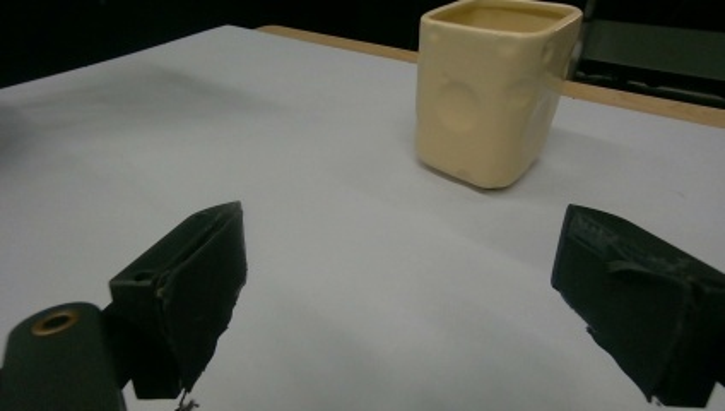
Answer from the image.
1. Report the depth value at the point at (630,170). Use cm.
About 28.4 cm.
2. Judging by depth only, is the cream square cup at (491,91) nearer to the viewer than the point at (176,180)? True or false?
true
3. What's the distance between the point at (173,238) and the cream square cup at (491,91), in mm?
My estimate is 200 mm.
